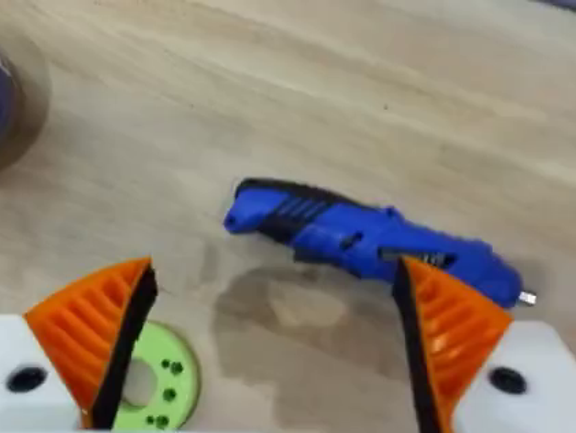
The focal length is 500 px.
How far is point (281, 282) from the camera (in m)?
0.377
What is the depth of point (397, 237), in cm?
30.9
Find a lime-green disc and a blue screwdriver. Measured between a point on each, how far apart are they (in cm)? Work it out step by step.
Lime-green disc: at (149, 384), depth ≈ 37.0 cm
Blue screwdriver: at (363, 236), depth ≈ 31.3 cm
Gap in the image plane ≈ 18.2 cm
Depth gap = 37.0 - 31.3 = 5.7 cm
Distance = √(gap in the image plane² + depth gap²) = √(18.2² + 5.7²) = 19.1 cm
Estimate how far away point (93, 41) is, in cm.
42.1
